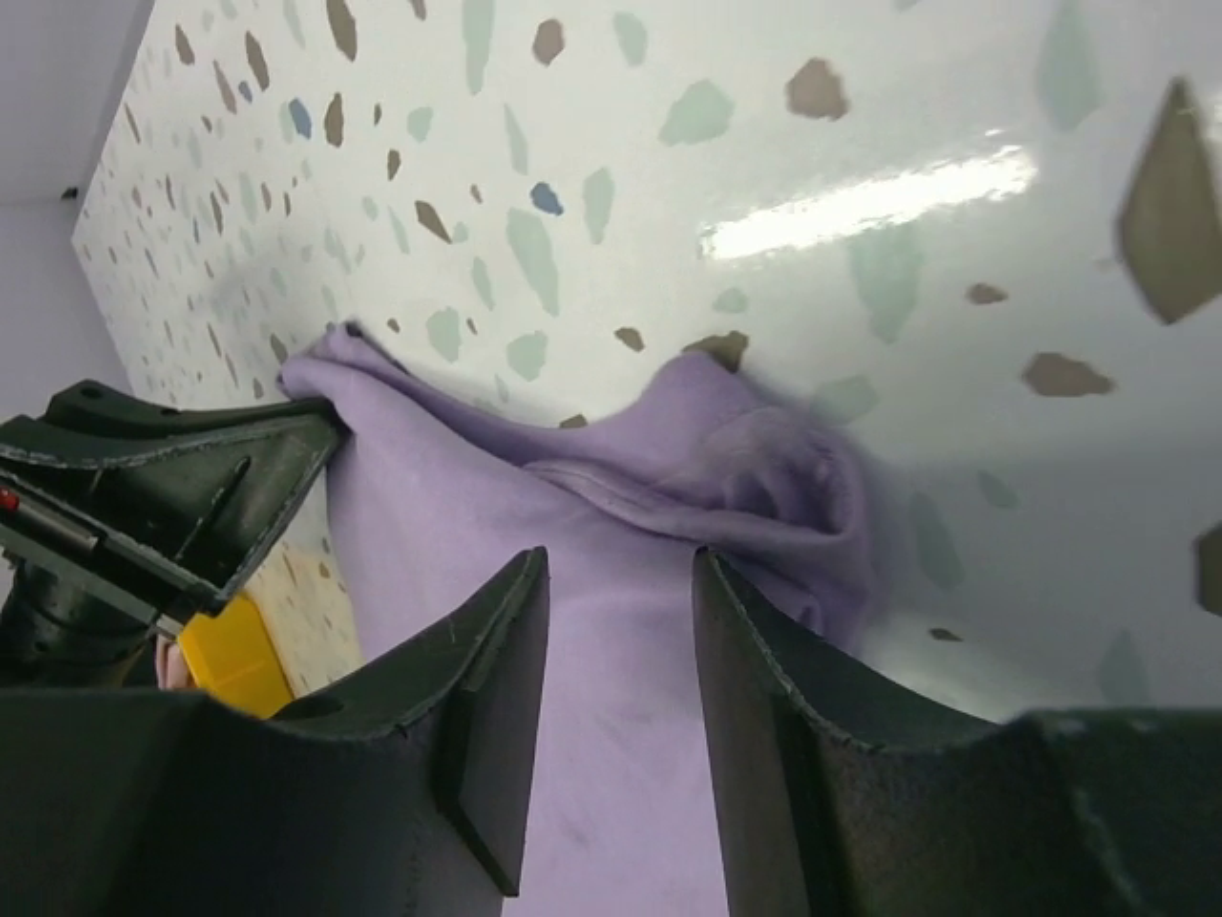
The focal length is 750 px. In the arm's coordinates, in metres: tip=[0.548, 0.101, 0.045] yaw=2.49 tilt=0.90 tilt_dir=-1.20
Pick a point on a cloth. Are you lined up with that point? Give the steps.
Cloth: pixel (443, 488)
Going straight down, the gripper lands at: (686, 526)
Offset right in the image ≈ -0.089 m
Offset up in the image ≈ -0.022 m (measured parallel to the ground, though from here the point appears above the landing spot)
Image right, in the arm's axes = (cos(yaw), sin(yaw)) = (cos(2.49), sin(2.49)) = (-0.795, 0.606)
Image up, in the arm's axes = (-sin(yaw), cos(yaw)) = (-0.606, -0.795)
Move = offset right × image right + offset up × image up = -0.089 × (-0.795, 0.606) + (-0.022) × (-0.606, -0.795) = (0.084, -0.036) m
Goal = tip + move = (0.548, 0.101) + (0.084, -0.036) = (0.632, 0.065) m
Distance to move = √(0.084² + (-0.036)²) = 0.091 m
Lined up (within 0.02 m)? 0.091 ≥ 0.02, so no
